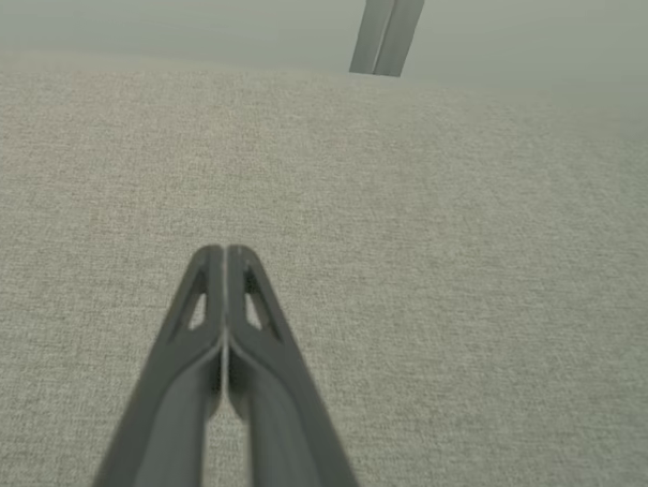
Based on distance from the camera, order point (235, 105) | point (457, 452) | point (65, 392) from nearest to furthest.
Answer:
point (65, 392) < point (457, 452) < point (235, 105)

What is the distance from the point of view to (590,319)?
261 mm

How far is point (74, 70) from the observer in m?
0.366

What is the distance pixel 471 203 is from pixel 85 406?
0.228 meters

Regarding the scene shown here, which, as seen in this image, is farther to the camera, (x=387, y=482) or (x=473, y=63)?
(x=473, y=63)

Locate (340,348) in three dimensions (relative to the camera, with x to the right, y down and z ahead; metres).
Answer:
(0.006, 0.042, 0.218)

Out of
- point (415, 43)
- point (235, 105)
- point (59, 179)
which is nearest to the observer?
point (59, 179)

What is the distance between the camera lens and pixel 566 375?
235mm

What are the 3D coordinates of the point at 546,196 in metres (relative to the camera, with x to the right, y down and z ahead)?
(0.125, -0.027, 0.332)

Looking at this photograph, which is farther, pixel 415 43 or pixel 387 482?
pixel 415 43

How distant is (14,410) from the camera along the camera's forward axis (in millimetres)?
166

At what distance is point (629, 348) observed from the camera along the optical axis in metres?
0.254

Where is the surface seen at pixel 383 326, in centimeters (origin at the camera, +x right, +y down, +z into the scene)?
(2.4, 3.5, 23.1)

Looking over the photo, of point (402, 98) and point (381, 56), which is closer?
point (402, 98)

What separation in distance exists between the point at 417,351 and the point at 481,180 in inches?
5.65

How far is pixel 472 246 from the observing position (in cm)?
28.2

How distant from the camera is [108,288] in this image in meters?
0.211

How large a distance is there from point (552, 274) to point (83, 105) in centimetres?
28.8

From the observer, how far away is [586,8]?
76.3 cm

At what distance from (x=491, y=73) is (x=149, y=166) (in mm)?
654

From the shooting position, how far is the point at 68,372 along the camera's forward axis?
18.1 centimetres

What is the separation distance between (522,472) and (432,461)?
3.2 centimetres

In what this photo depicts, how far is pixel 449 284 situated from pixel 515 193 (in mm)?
99
